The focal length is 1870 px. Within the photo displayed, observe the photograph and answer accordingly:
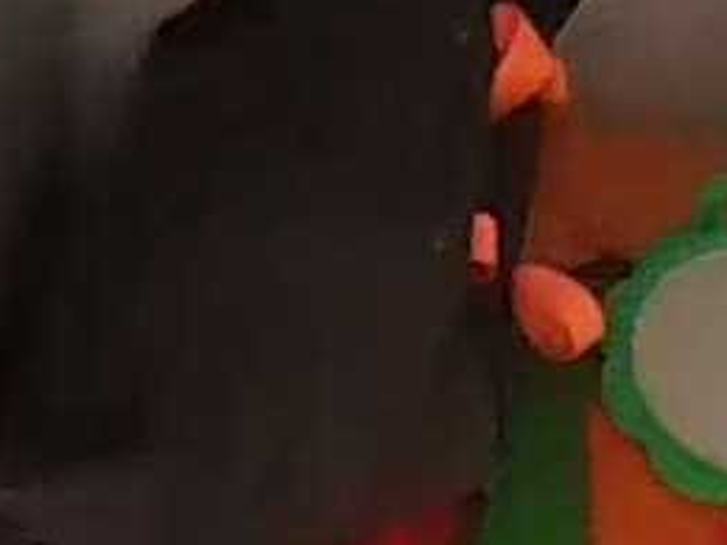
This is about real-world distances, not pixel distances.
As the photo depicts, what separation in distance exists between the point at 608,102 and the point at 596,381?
0.841 ft

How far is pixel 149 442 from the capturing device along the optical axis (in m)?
0.893

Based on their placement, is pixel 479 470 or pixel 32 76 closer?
pixel 479 470

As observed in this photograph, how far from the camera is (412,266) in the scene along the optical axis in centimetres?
82.3

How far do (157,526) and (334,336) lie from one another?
0.141 metres

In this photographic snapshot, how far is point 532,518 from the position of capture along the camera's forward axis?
2.658 feet

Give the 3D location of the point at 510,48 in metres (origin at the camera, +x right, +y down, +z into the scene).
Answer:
(0.068, -0.105, 0.883)

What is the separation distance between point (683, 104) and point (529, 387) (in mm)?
302

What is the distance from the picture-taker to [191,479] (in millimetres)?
889

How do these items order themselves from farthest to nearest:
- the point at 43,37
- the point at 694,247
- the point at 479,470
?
the point at 43,37, the point at 694,247, the point at 479,470

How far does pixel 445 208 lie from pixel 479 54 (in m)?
0.093

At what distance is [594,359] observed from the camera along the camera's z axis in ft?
2.796

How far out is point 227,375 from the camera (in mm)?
874

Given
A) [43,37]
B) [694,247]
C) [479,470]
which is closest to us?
[479,470]

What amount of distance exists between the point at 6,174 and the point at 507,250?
35.6 centimetres

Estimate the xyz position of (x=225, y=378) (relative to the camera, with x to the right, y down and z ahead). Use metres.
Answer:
(-0.065, 0.050, 0.875)

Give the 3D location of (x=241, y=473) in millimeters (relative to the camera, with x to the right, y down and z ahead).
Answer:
(-57, 95, 878)

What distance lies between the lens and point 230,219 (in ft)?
2.992

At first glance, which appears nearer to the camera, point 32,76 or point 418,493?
point 418,493

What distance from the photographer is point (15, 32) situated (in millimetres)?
1029

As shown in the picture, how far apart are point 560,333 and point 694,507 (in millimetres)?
96

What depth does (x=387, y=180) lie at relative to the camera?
0.872 m
